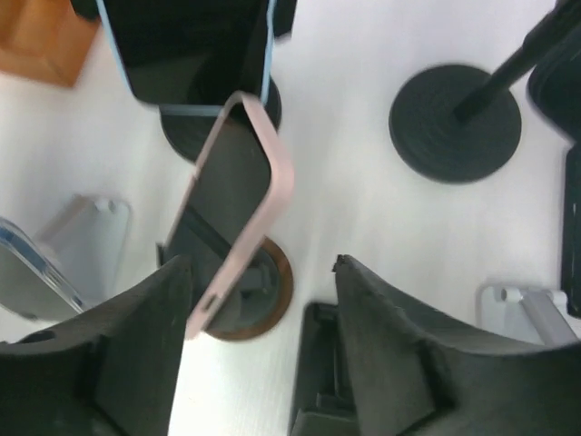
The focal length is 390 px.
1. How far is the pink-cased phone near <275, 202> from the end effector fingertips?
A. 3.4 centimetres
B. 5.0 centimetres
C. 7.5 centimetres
A.
